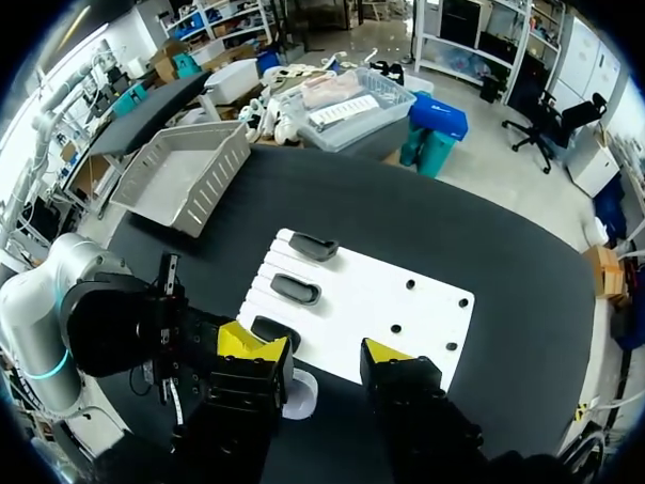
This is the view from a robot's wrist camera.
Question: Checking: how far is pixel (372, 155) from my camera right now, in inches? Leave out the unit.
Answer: 26

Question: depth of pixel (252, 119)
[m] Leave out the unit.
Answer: 0.80

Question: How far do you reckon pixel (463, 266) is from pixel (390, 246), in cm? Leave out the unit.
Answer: 12

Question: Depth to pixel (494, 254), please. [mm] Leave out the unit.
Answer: 279

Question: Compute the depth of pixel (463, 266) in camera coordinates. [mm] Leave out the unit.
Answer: 280

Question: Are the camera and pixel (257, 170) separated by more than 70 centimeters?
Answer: no

